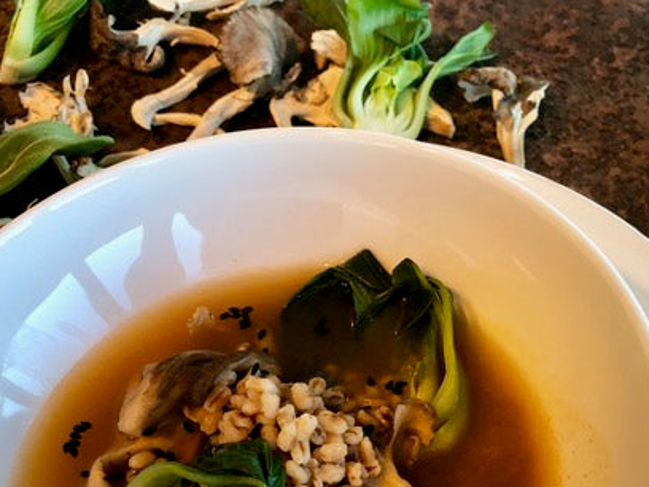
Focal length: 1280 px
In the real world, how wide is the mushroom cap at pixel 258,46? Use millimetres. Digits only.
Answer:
28
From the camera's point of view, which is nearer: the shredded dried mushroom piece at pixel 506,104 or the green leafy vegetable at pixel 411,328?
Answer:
green leafy vegetable
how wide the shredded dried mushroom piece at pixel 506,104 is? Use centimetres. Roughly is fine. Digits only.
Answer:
2
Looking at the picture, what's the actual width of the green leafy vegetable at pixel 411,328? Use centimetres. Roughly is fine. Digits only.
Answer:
4
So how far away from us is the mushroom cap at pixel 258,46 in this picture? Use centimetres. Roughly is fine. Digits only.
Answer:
44
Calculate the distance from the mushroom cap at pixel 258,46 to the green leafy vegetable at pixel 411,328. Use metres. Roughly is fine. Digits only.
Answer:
0.14
